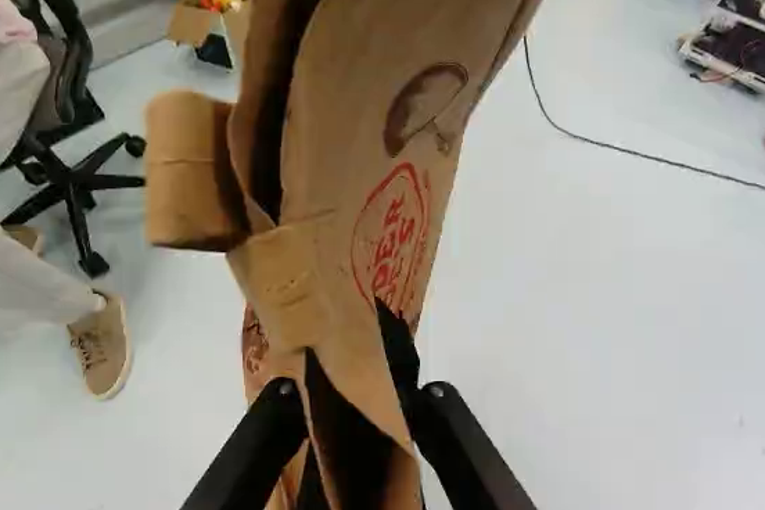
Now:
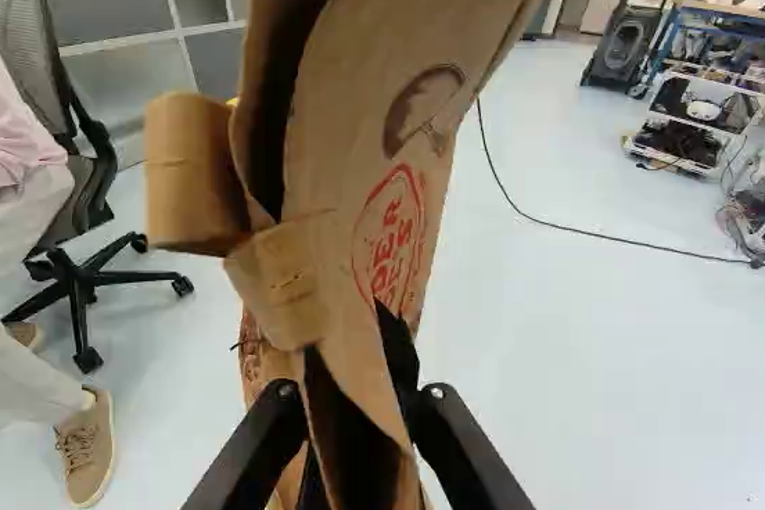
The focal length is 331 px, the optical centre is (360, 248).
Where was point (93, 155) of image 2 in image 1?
[64, 34]
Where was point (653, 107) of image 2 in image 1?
[722, 3]
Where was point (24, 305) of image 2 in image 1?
[20, 209]
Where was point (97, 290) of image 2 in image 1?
[95, 194]
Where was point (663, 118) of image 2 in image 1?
[730, 18]
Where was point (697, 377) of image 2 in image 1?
[714, 306]
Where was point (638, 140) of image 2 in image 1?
[696, 44]
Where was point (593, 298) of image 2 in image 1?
[619, 221]
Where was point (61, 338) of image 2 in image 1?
[63, 242]
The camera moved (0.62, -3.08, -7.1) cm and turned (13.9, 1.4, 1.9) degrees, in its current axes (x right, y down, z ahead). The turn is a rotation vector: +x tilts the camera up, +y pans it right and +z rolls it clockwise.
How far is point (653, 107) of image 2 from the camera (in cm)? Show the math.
Match in image 1: (722, 3)
Lens distortion: too large to triangulate
Estimated depth: about 243.9 cm
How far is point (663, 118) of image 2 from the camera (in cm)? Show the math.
Match in image 1: (730, 18)
Lens distortion: too large to triangulate
Estimated depth: about 249.0 cm
